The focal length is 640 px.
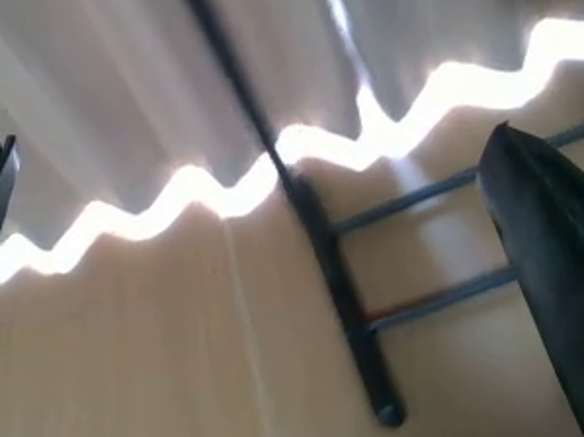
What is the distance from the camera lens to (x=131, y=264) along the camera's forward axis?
3.553 ft

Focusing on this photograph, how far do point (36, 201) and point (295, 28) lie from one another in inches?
21.38

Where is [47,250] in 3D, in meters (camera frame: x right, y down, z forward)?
(-0.459, 0.060, 1.140)

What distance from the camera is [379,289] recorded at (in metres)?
0.925

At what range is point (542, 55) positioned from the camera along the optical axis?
102.9cm

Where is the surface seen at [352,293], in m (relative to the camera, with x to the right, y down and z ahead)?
(0.078, 0.103, 0.915)

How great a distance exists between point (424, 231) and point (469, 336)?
0.165 meters

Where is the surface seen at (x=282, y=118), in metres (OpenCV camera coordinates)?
(-0.021, -0.165, 1.029)

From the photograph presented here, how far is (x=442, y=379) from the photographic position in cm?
84.1

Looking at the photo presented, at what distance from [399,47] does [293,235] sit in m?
0.322

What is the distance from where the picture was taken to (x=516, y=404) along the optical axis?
0.802m

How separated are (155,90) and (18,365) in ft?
1.753

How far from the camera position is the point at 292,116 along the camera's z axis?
1.026 meters

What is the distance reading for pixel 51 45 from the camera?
0.816 metres

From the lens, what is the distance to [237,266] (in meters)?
1.018

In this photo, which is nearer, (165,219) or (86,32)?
(86,32)

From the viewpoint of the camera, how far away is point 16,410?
1008 mm

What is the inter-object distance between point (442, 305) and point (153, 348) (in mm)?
436

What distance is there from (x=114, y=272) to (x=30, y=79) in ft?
1.270
